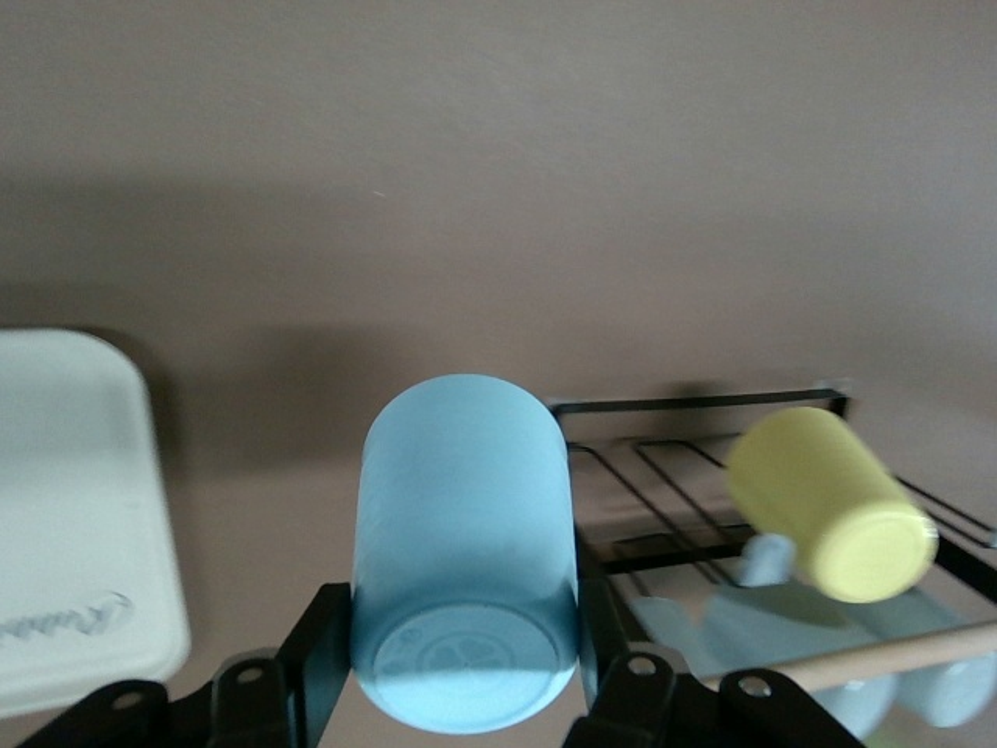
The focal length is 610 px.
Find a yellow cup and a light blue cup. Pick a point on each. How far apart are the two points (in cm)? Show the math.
Yellow cup: at (804, 482), depth ≈ 29.1 cm
Light blue cup: at (465, 580), depth ≈ 13.1 cm
Gap in the image plane ≈ 15.4 cm
Depth gap = 29.1 - 13.1 = 16.0 cm
Total distance = sqrt(gap in the image plane^2 + depth gap^2) = sqrt(15.4^2 + 16.0^2) = 22.2 cm
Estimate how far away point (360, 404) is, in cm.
34.6
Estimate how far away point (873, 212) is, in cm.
40.2
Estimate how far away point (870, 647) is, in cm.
28.3
